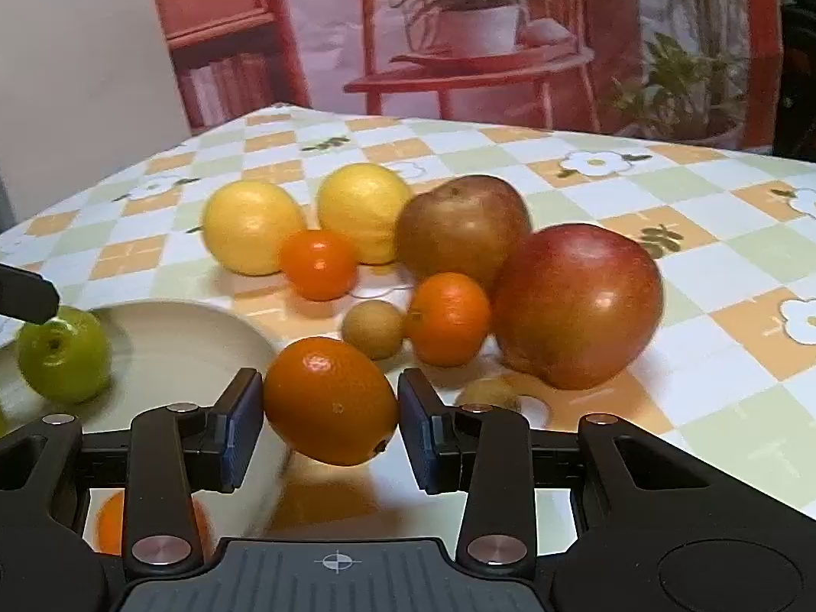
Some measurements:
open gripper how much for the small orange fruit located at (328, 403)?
1.4in

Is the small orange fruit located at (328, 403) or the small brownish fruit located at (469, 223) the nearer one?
the small orange fruit

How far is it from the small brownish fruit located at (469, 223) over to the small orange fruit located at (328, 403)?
5.1in

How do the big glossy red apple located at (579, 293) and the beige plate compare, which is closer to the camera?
the big glossy red apple

